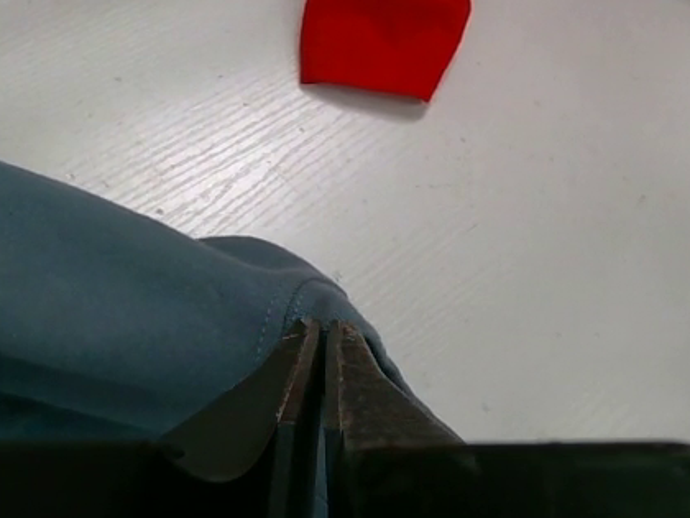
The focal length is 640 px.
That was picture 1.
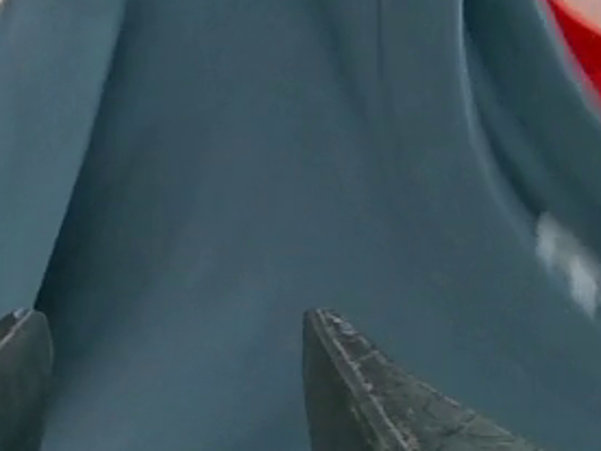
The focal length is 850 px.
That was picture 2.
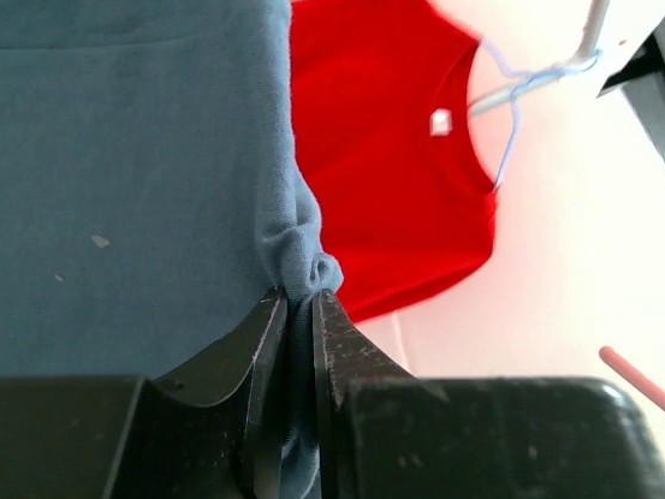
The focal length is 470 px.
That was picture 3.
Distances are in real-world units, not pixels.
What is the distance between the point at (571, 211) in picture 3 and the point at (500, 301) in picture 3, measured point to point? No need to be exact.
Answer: Approximately 169 millimeters.
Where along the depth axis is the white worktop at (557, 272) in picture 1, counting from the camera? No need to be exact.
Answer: Approximately 314 millimeters.
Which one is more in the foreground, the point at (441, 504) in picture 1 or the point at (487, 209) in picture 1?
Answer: The point at (441, 504) in picture 1.
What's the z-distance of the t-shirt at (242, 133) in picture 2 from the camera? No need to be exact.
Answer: Approximately 258 millimeters.
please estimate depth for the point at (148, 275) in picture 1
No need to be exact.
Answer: Approximately 195 millimeters.
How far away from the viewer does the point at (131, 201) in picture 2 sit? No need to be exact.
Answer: Approximately 267 millimeters.
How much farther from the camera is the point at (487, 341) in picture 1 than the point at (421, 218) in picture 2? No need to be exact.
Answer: 45 millimeters.
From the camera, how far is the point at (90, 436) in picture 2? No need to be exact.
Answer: Approximately 280 millimeters.
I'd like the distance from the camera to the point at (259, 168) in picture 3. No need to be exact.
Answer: Approximately 155 millimeters.
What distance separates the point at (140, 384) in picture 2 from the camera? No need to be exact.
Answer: Approximately 276 millimeters.
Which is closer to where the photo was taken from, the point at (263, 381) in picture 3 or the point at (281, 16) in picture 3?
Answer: The point at (263, 381) in picture 3.
